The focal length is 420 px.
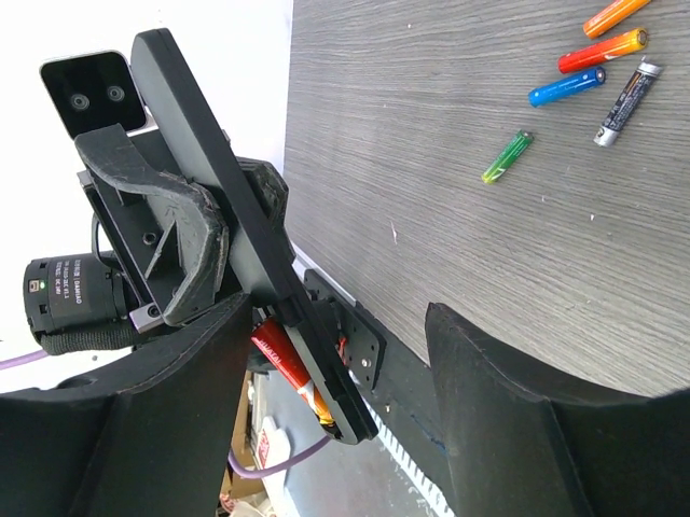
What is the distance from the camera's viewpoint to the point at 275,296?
0.445 ft

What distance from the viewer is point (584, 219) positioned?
24.4cm

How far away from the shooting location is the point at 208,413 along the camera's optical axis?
101 mm

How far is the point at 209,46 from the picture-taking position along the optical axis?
1.984 feet

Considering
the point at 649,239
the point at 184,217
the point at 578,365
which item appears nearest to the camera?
the point at 184,217

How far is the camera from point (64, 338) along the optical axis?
24.8 centimetres

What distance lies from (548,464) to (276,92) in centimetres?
68.2

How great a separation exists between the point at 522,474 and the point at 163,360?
0.071 m

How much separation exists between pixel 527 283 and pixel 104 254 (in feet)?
0.901

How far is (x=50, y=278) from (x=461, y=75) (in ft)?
1.022

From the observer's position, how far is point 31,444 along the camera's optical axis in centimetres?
4.9

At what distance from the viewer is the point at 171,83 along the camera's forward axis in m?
0.124

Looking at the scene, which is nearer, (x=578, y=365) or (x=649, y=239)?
(x=649, y=239)

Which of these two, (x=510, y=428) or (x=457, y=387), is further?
(x=457, y=387)

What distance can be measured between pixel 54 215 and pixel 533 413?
69.4 cm

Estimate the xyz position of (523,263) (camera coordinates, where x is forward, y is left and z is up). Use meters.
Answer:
(0.285, -0.120, -0.003)

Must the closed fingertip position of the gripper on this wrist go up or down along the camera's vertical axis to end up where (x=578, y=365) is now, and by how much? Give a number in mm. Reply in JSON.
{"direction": "down", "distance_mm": 48}

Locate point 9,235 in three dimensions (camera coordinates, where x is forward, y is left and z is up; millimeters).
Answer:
(574, 464, 32)

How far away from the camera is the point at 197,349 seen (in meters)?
0.095

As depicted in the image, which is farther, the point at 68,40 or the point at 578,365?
the point at 68,40

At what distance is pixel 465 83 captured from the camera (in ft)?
1.041

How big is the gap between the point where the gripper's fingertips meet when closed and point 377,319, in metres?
0.313

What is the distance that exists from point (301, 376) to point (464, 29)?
0.947 feet

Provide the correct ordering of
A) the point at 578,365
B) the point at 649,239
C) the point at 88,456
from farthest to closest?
1. the point at 578,365
2. the point at 649,239
3. the point at 88,456

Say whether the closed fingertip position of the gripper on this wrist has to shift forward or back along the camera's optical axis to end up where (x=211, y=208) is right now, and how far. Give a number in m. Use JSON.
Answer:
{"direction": "back", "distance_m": 0.023}

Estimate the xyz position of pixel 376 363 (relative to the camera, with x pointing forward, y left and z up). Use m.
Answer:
(0.448, -0.032, -0.111)

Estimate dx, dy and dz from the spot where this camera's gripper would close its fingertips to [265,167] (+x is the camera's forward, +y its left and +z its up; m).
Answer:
(-0.013, 0.023, 0.047)
